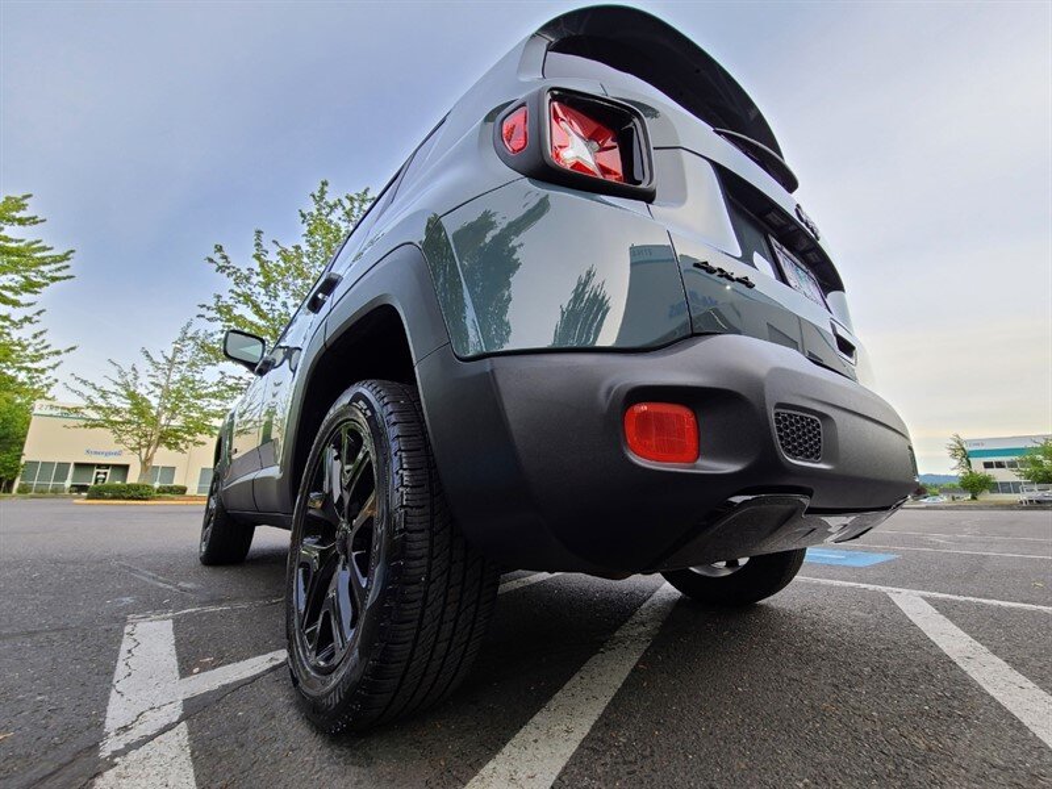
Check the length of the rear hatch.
Around 1.13 m
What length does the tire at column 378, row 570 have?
Around 0.73 m
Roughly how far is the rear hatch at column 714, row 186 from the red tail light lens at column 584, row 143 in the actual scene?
Around 0.36 m
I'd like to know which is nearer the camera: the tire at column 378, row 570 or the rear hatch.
The tire
